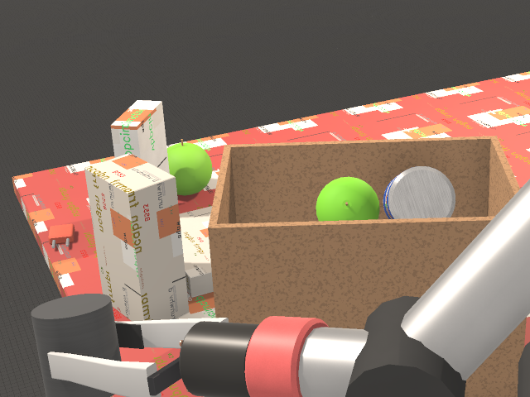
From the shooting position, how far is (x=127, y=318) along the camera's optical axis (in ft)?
3.91

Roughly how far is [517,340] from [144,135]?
598mm

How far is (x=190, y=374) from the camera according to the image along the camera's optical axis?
73.4 centimetres

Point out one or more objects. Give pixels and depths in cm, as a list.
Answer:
- can (419, 194): 96.7 cm
- mug (76, 335): 79.2 cm

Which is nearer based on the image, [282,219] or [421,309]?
[421,309]

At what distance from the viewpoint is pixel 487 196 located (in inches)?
43.46

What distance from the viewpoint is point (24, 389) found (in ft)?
6.94

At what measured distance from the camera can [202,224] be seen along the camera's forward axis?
134.2 centimetres

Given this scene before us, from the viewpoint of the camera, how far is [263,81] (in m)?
3.84

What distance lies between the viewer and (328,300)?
94.7 cm

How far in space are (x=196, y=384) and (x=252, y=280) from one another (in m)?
0.22

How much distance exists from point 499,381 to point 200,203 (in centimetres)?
61.6

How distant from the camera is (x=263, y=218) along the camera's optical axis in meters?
1.13

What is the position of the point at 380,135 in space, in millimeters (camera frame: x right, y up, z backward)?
(196, 108, -1671)

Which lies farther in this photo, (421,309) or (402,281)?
(402,281)

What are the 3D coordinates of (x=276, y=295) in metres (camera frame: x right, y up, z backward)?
(0.011, -0.094, -0.947)

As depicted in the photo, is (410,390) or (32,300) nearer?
(410,390)

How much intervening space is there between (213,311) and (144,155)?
260 millimetres
